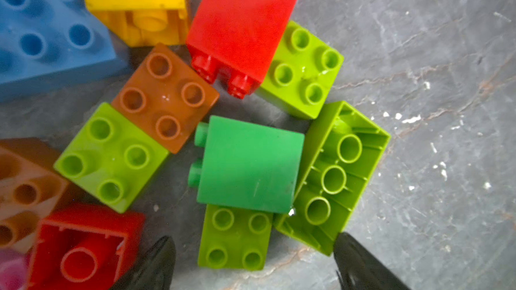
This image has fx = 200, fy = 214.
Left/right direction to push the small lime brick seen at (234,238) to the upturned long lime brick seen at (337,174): right.
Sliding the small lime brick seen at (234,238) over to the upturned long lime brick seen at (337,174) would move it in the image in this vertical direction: up.
